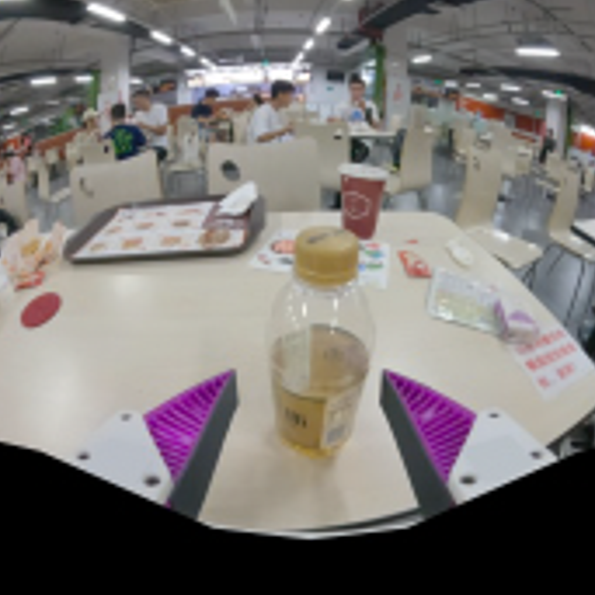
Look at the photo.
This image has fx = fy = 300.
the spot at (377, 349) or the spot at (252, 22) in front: The spot at (377, 349)
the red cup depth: 49.6 cm
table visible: Yes
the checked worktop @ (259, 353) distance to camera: Can't see any checked worktop
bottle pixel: (325, 353)
